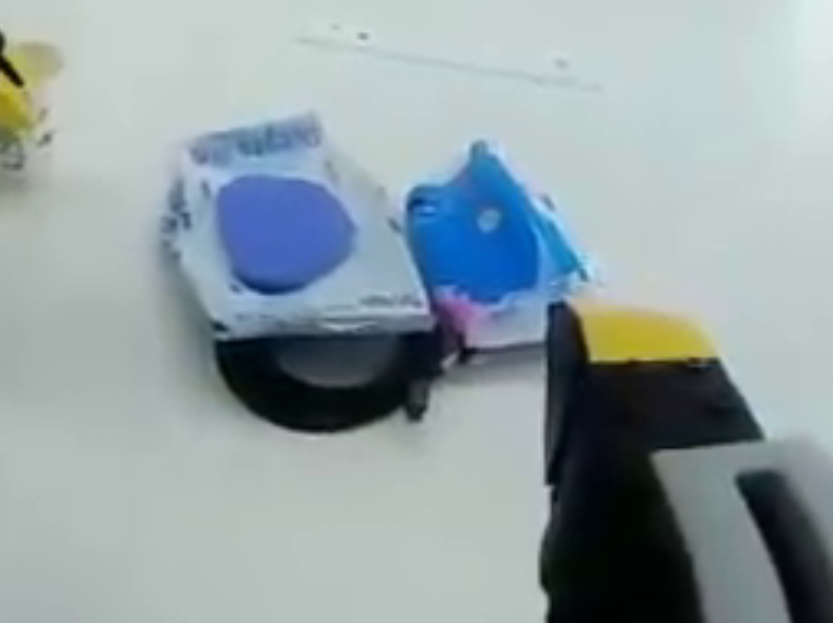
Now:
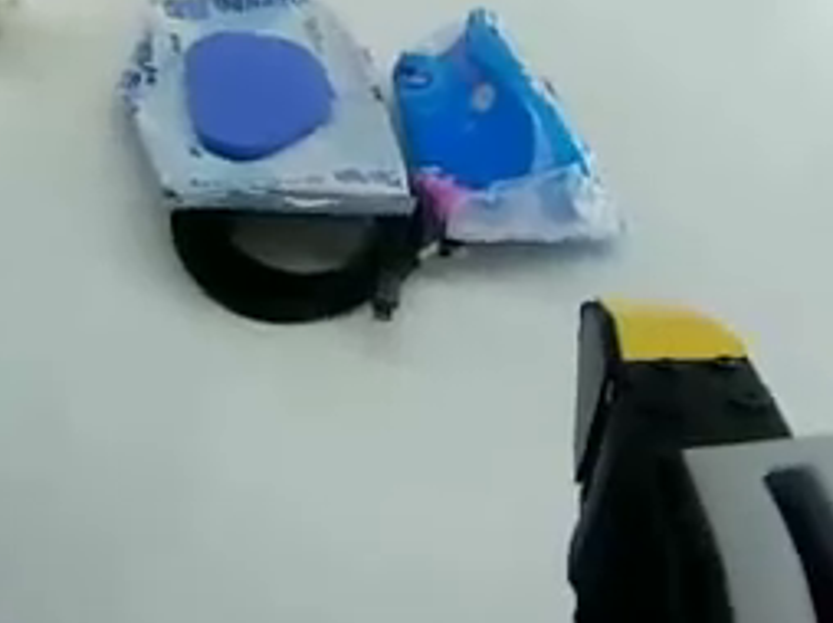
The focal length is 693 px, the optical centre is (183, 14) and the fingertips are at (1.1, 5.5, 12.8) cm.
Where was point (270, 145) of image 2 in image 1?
[302, 278]
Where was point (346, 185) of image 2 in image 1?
[373, 309]
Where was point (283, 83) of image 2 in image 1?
[308, 220]
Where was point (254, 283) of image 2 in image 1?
[296, 400]
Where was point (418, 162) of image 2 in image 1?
[435, 282]
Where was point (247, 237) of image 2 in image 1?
[289, 360]
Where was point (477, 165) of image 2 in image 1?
[488, 281]
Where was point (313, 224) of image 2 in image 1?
[347, 345]
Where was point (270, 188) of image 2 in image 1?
[308, 316]
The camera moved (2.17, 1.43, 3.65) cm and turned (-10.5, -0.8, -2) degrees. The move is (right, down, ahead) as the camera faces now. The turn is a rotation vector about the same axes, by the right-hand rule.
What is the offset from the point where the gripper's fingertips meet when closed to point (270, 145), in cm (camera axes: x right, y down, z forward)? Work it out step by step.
In image 1: (302, 278)
Lens distortion: too large to triangulate
Depth by eye ≈ 31.2 cm
Right of the camera = (x − centre x) × depth / focal length = (270 − 183) × 31.2 / 693 = 3.9 cm
Down from the camera = (y − centre y) × depth / focal length = (145 − 14) × 31.2 / 693 = 5.9 cm
From the fingertips = (right, down, depth) − fingertips = (3.9, 5.9, 31.2) − (1.1, 5.5, 12.8) = (2.8, 0.4, 18.4) cm
Would the fingertips close on that exact spot? no
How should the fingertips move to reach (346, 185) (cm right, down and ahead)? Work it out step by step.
In image 1: (373, 309)
Lens distortion: too large to triangulate
Depth by eye ≈ 27.4 cm
Right of the camera ≈ 6.7 cm
Down from the camera ≈ 7.1 cm
From the fingertips = (right, down, depth) − fingertips = (6.7, 7.1, 27.4) − (1.1, 5.5, 12.8) = (5.6, 1.6, 14.6) cm
Would the fingertips close on that exact spot? no
